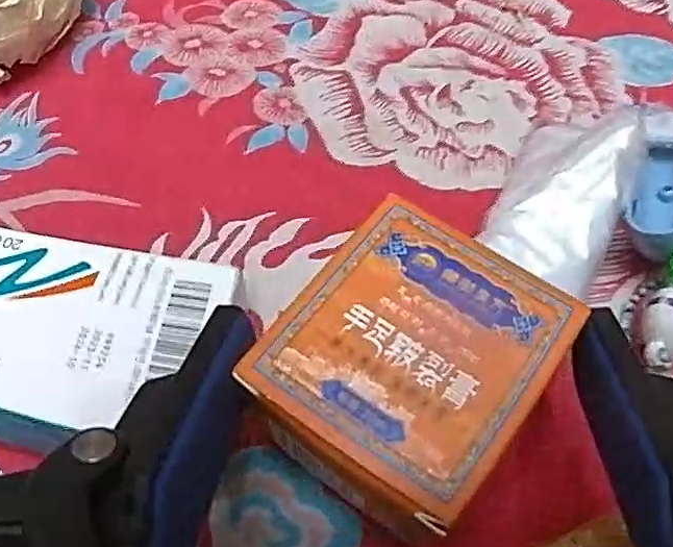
quick q: the spot at pixel [122, 500] under 0.032 metres from the cam?
Answer: No
Next: the spot at pixel [18, 325] or the spot at pixel [447, 109], which is closer to the camera?
Answer: spot at pixel [18, 325]
Find the depth of the spot at pixel [138, 166]. I need it in m.
Answer: 0.188
Measure how far the spot at pixel [18, 325] and the spot at pixel [138, 166] are from each other. I need it in m.
Answer: 0.072
Depth to the spot at pixel [671, 262], please. I need it in m.
Answer: 0.149
Estimate the distance from the camera to the spot at pixel [9, 520]. I need it in m.
Answer: 0.075
How far is the spot at pixel [291, 255] from where the picture was taken? I need it in m.
Answer: 0.172
